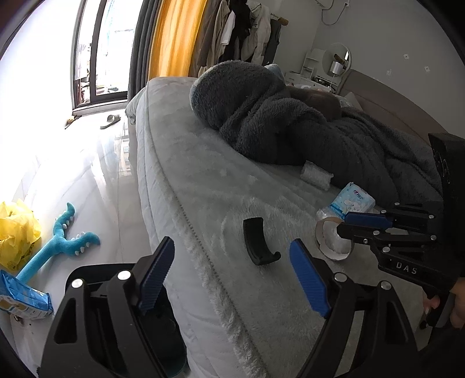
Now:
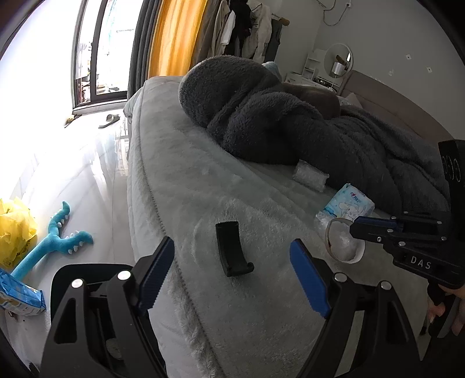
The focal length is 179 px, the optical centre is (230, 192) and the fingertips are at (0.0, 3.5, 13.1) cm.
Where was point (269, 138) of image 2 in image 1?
[279, 141]
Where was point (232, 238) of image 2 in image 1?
[258, 232]
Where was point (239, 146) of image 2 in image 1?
[252, 149]
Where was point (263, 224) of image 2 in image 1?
[280, 219]
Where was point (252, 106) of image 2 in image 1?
[264, 112]
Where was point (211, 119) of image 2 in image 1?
[223, 122]
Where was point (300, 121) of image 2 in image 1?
[308, 126]
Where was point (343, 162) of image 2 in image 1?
[346, 163]
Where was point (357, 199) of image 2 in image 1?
[360, 196]
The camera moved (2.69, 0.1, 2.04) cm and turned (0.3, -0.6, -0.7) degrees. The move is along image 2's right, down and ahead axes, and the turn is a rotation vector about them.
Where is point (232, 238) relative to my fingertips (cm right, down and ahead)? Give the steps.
Match in image 1: (258, 232)
Lens distortion: small
Without the rotation = (258, 232) rotated by (-0.3, 0.6, 0.7) degrees = (259, 233)
Shift in x = 259 - 232 = 27 px
Pixels from centre = 259 - 230 = 29 px
Depth = (focal length * move right - pixels from centre * move ahead) / shift = (179 * 2.69 - 29 * 2.04) / 27 = (481.51 - 59.16) / 27 = 422.35 / 27 = 15.6 cm
Right of the camera = (x - centre x) * depth / focal length = (232 - 230) * 15.6 / 179 = 0.2 cm
Down from the camera = (y - centre y) * depth / focal length = (238 - 192) * 15.6 / 179 = 4.0 cm
Offset = (right, down, depth) - fingertips = (0.2, 4.0, 15.6) - (0.0, 3.5, 13.1) = (0.2, 0.5, 2.5) cm
Between the fingers? no
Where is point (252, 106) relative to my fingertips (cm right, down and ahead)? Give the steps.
Match in image 1: (264, 112)
Lens distortion: too large to triangulate
Depth by eye ≈ 24.3 cm
Right of the camera ≈ 3.2 cm
Down from the camera ≈ -12.7 cm
Offset = (right, down, depth) - fingertips = (3.2, -12.7, 24.3) - (0.0, 3.5, 13.1) = (3.2, -16.2, 11.2) cm
Between the fingers? no
